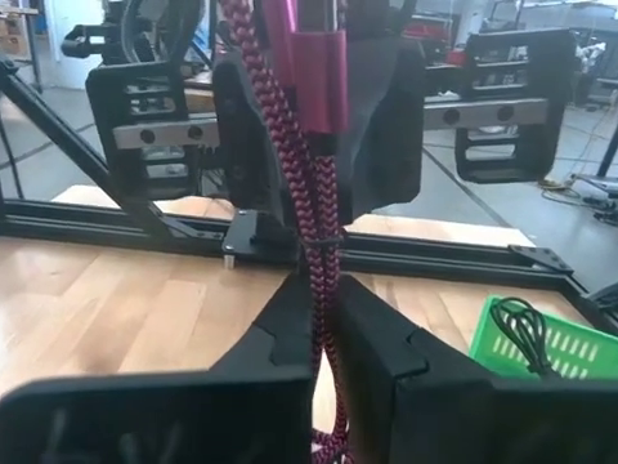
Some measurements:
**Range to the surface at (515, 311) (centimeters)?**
38.3 cm.

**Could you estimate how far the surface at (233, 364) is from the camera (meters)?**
0.061 m.

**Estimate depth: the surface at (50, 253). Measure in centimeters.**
48.0 cm.

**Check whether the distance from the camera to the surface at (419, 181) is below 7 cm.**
No.

